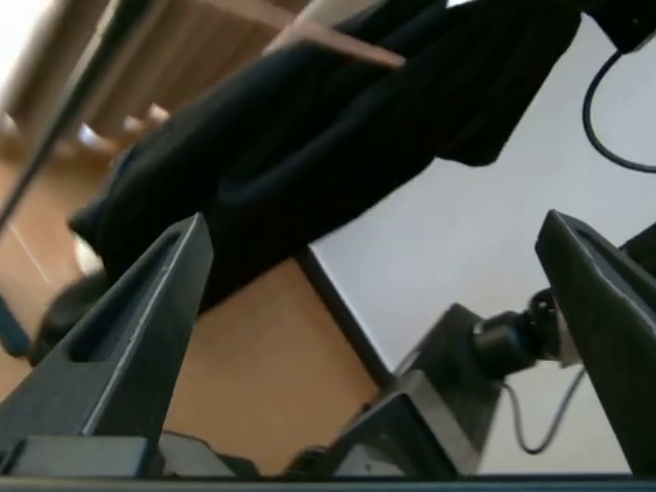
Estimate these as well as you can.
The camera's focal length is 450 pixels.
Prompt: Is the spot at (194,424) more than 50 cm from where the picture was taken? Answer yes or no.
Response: yes

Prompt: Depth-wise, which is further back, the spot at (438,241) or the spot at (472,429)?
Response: The spot at (438,241) is the farther one.

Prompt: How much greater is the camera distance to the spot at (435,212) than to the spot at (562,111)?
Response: 26.4 cm behind.

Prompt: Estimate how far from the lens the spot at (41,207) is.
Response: Approximately 116.6 cm.

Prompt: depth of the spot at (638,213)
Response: That's 118.2 cm.

